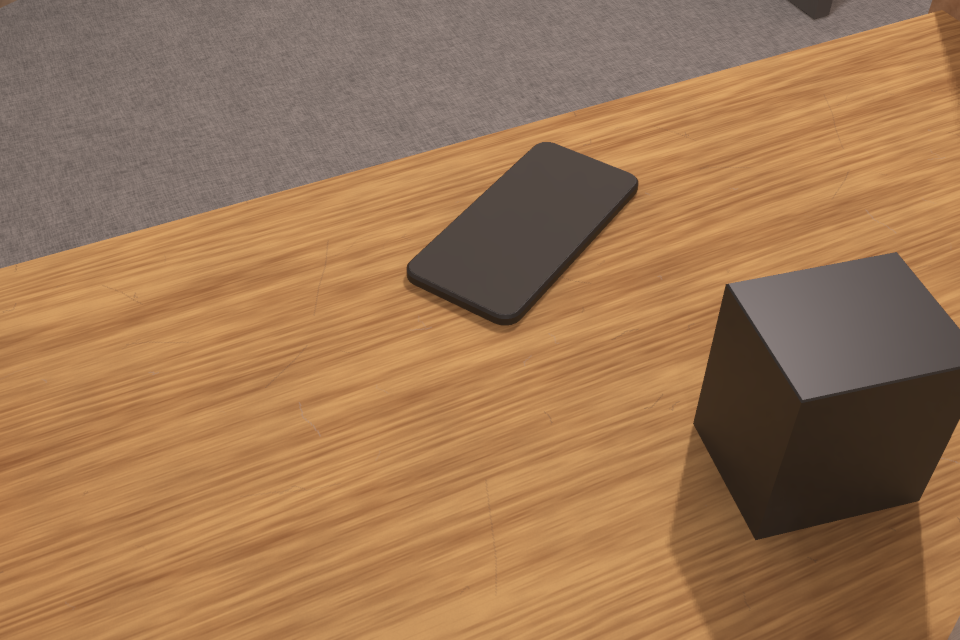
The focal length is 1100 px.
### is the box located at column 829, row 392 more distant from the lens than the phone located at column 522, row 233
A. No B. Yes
A

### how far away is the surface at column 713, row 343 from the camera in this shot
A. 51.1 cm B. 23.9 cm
A

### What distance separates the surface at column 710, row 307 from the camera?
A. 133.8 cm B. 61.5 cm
B

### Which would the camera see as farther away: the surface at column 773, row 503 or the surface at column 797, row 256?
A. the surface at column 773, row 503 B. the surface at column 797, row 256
B

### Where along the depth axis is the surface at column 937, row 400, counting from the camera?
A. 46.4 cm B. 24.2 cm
A

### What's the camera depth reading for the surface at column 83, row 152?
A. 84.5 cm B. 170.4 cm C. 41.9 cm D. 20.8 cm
B

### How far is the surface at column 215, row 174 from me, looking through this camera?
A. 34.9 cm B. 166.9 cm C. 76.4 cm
B

